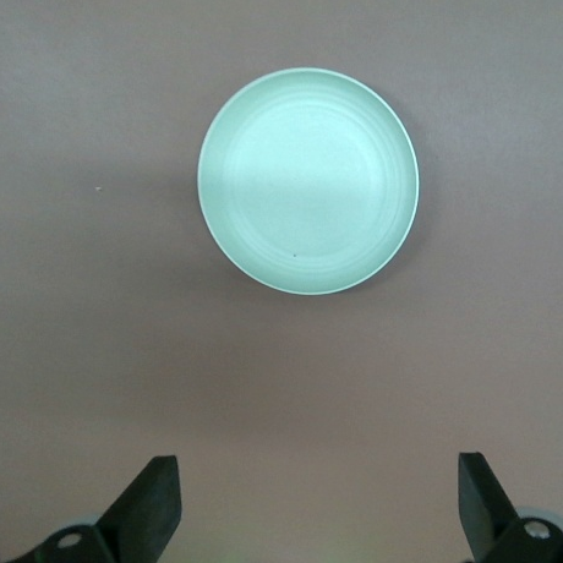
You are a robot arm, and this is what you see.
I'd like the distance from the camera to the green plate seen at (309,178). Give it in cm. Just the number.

49.6

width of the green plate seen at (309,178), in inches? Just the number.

9.0

